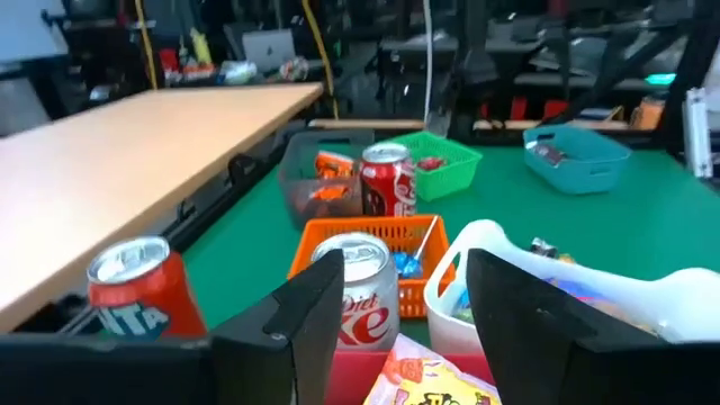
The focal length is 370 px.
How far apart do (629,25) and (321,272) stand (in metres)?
0.526

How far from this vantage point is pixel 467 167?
55.1 centimetres

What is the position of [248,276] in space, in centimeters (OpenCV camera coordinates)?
(-13.7, 8.3, 43.4)

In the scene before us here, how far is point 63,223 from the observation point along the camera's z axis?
0.533m

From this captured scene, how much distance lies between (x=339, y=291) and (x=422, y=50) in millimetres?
1128

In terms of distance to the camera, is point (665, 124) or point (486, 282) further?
point (665, 124)

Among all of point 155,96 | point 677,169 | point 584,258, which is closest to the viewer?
point 584,258

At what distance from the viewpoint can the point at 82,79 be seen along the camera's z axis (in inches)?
87.92

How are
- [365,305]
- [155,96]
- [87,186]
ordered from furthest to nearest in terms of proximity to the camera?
[155,96] → [87,186] → [365,305]

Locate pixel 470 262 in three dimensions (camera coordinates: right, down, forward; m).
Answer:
(0.031, 0.017, 0.107)

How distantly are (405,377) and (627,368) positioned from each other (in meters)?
0.202

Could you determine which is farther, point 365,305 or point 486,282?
point 365,305

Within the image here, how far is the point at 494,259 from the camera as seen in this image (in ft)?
0.317

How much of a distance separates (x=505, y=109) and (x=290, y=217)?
2.637ft

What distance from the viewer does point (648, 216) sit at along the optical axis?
0.481m

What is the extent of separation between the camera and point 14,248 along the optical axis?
484 mm

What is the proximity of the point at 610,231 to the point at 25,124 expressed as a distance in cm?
426.6

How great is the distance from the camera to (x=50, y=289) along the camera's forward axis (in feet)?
1.395

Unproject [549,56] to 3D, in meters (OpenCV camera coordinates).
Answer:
(0.513, -0.412, 0.994)

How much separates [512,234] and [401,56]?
86.0 cm

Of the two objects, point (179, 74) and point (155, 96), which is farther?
point (179, 74)

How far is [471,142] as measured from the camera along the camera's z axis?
2.417 feet

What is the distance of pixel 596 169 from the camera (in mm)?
511
